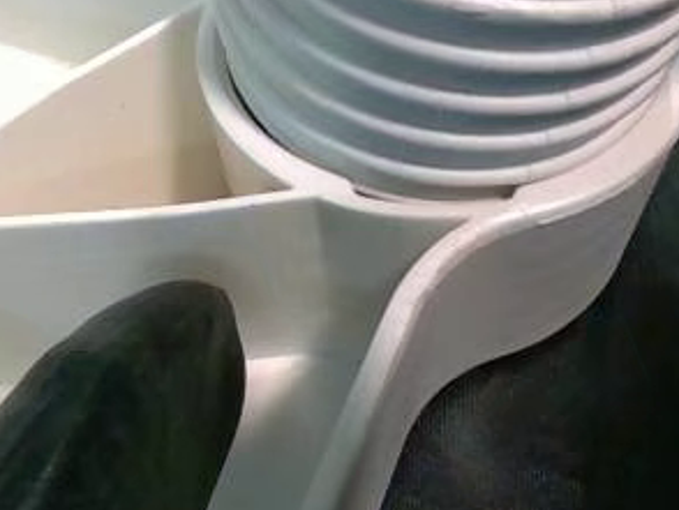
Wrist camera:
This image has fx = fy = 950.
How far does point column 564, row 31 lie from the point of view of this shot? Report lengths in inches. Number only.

3

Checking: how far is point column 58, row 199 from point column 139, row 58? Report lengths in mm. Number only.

21

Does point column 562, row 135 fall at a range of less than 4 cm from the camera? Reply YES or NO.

NO

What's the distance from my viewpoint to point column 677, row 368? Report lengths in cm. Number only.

12

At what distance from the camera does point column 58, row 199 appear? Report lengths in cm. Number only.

12

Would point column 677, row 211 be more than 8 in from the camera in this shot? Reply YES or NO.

NO

